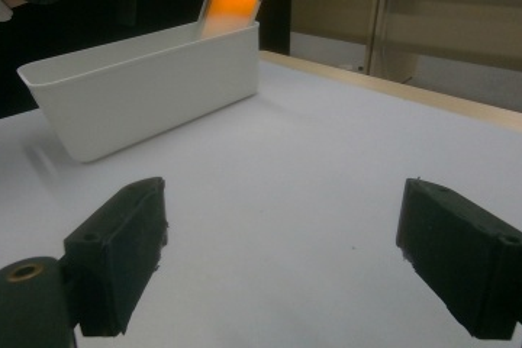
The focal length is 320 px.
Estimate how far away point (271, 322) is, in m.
0.19
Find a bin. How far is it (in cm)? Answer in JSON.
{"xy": [142, 90], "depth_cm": 33.4}
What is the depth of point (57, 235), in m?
0.26
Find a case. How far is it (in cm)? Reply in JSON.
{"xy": [229, 15], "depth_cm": 42.6}
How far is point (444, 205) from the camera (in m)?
0.08
